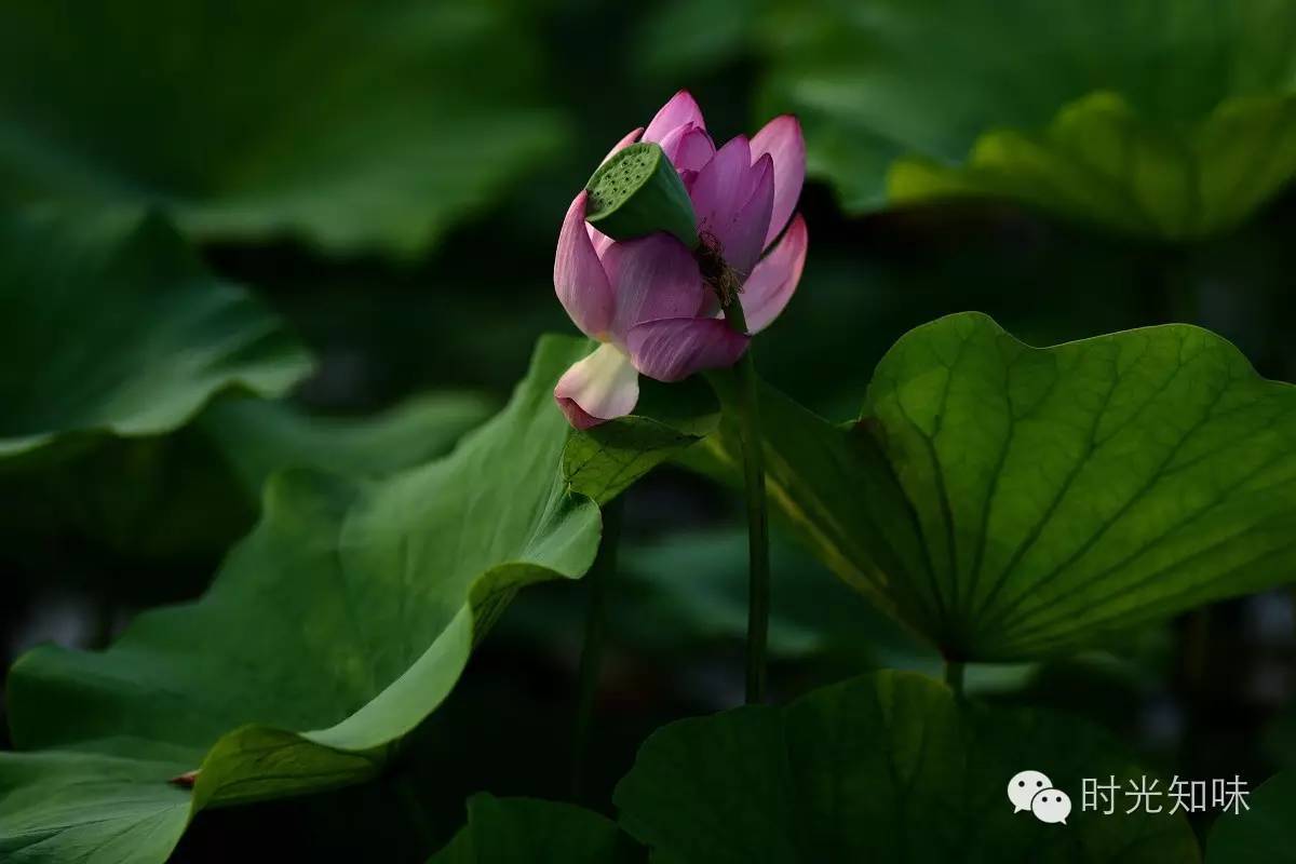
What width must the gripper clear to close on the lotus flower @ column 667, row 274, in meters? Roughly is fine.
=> 0.10 meters
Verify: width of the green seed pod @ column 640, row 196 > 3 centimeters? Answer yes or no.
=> yes
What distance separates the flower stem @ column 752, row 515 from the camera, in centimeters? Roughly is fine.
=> 109 centimeters
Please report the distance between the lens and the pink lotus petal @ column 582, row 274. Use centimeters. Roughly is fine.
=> 106 centimeters
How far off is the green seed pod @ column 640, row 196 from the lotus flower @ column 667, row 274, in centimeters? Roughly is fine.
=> 5 centimeters
